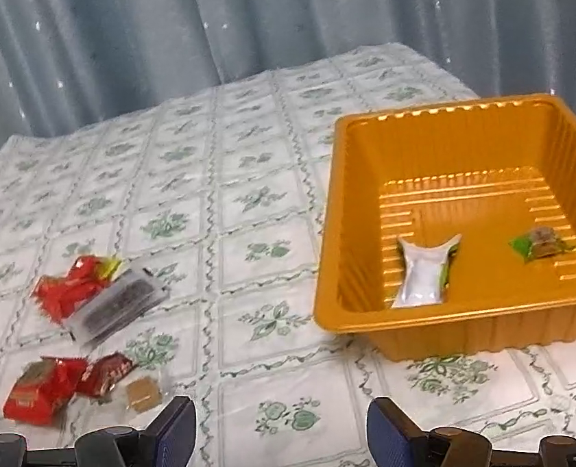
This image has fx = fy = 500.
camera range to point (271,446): 274 mm
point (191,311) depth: 394 mm
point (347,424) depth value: 275 mm
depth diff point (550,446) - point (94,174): -602 mm
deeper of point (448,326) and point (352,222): point (352,222)
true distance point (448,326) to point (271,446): 120 mm
